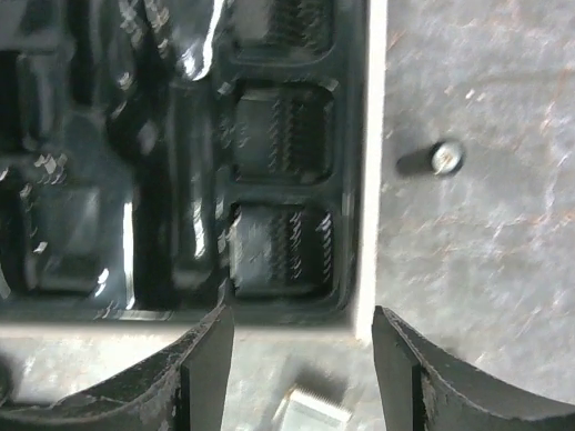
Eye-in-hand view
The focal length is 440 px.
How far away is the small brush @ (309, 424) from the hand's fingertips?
About 14.1 centimetres
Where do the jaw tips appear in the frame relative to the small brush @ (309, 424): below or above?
Above
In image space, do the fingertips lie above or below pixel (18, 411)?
Above
